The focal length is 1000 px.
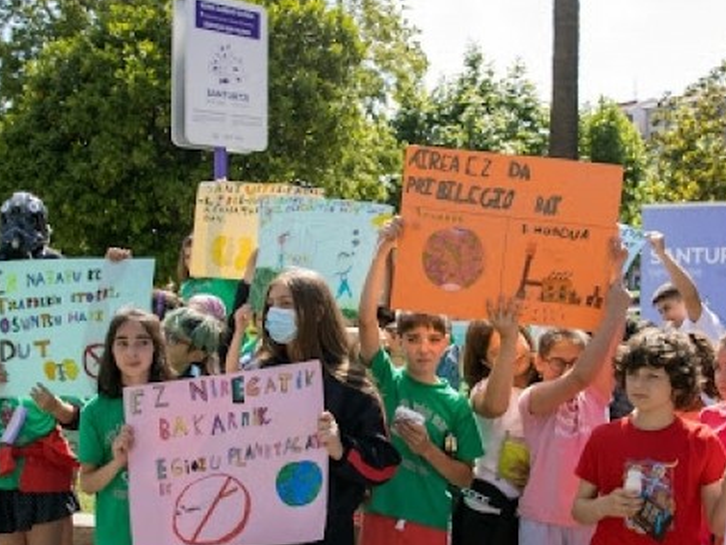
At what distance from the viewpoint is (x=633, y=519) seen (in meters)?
3.42

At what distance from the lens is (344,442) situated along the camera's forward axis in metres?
3.61

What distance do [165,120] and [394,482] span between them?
1124cm

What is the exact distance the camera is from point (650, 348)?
3.51 m

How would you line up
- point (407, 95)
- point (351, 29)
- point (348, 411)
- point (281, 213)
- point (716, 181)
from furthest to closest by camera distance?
point (407, 95) > point (716, 181) > point (351, 29) > point (281, 213) > point (348, 411)

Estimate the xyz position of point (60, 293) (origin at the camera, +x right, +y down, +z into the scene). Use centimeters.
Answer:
(-130, 9, 438)

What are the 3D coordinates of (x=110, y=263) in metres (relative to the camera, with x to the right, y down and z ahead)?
(-1.12, -0.04, 4.49)

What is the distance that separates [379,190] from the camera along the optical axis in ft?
65.8

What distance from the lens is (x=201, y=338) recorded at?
177 inches

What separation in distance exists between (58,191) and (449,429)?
36.7 ft

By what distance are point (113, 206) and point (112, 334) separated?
10.4 metres

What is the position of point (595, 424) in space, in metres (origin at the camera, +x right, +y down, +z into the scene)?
(0.96, 0.63, 4.11)

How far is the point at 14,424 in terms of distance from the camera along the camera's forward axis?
440 cm

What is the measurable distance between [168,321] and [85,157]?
33.9 feet

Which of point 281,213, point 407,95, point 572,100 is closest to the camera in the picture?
point 281,213

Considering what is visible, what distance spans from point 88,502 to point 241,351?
402cm

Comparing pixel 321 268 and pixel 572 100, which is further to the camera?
pixel 572 100

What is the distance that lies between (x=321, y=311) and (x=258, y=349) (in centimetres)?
41

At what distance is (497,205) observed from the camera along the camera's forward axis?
415cm

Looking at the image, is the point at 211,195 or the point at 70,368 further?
the point at 211,195

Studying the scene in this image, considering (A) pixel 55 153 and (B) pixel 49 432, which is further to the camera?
(A) pixel 55 153

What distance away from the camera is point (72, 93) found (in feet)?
47.1

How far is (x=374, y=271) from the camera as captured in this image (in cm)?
414
